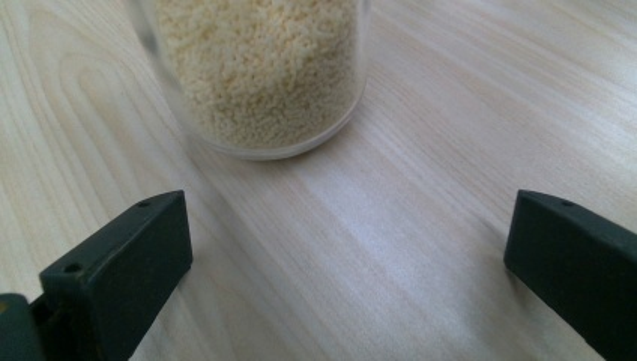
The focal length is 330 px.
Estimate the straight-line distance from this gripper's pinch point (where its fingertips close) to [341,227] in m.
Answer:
0.028

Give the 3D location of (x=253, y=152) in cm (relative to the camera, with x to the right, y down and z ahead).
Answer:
(-2.8, -1.2, 14.0)

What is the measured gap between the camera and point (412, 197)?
0.464ft

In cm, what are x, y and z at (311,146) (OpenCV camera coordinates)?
(-0.3, -1.5, 14.5)

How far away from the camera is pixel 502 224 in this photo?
0.134 m

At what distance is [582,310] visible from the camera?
72 millimetres

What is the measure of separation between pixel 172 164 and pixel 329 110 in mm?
79

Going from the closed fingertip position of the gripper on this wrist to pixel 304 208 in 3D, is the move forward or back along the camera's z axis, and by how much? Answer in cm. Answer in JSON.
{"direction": "forward", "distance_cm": 2.9}

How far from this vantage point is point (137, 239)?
2.80 inches

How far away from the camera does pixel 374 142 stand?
0.511 feet

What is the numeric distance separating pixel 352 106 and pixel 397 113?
0.101 ft

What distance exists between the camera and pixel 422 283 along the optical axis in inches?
4.90

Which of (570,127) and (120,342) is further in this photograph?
(570,127)

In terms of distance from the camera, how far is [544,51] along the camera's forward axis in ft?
0.588

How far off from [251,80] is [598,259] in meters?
0.105

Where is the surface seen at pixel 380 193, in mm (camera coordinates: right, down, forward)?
(27, 6, 143)

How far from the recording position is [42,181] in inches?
5.95

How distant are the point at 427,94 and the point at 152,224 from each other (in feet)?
0.470

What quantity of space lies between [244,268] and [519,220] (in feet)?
0.316

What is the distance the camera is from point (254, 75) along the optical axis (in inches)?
4.39

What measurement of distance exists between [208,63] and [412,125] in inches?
3.84

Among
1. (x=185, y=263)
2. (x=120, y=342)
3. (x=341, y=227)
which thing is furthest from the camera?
(x=341, y=227)

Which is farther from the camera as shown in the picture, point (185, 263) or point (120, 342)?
point (185, 263)

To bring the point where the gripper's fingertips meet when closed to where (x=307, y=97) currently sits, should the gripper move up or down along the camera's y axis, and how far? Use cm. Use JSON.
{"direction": "up", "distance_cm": 3.8}

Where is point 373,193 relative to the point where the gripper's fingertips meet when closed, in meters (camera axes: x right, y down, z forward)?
(0.015, -0.001, 0.031)

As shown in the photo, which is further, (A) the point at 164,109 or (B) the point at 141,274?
(A) the point at 164,109

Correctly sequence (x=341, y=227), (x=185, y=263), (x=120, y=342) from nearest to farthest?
(x=120, y=342) < (x=185, y=263) < (x=341, y=227)
